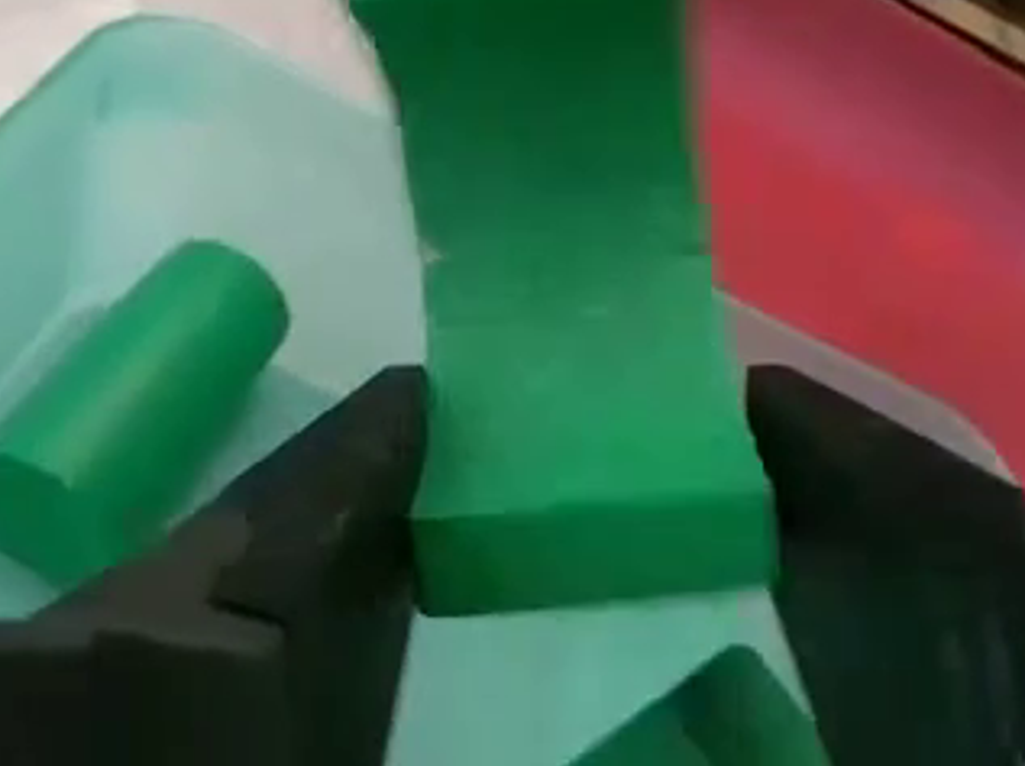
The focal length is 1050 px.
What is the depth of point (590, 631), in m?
0.211
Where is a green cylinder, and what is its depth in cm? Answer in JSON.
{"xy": [124, 412], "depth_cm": 16.9}
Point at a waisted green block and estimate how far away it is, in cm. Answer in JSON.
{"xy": [551, 250], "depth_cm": 9.7}
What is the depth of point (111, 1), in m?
0.292
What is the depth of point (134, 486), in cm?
16.7
